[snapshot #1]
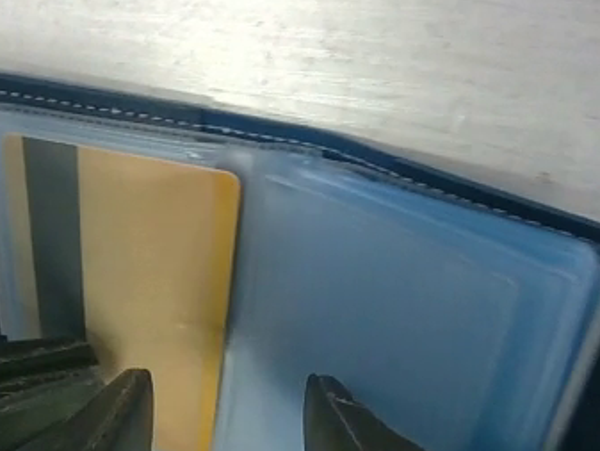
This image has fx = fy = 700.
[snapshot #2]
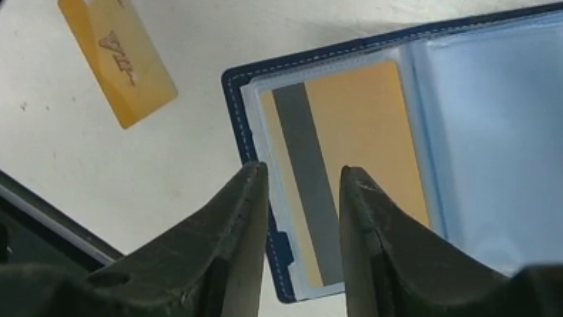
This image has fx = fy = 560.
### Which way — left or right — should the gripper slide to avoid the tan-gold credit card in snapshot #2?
right

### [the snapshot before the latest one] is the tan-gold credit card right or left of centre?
left

